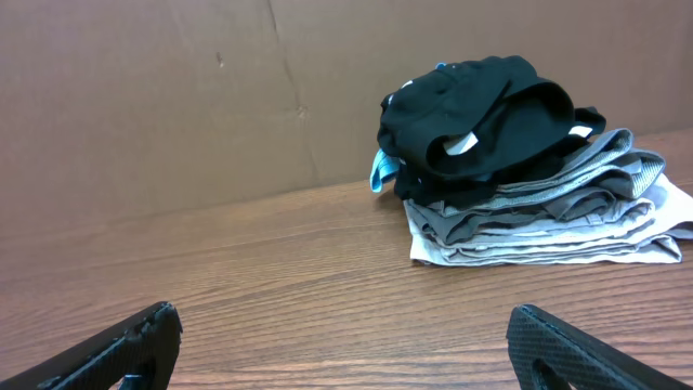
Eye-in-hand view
Prompt: How far is the fingertip position from the black fabric at column 487, row 96?
Response: 12.9 inches from the fingertips.

